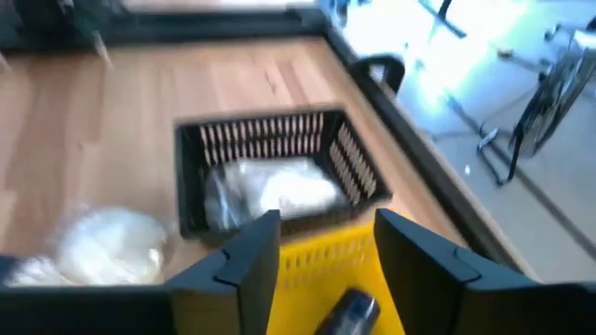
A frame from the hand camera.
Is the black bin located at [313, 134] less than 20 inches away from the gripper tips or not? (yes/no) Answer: yes
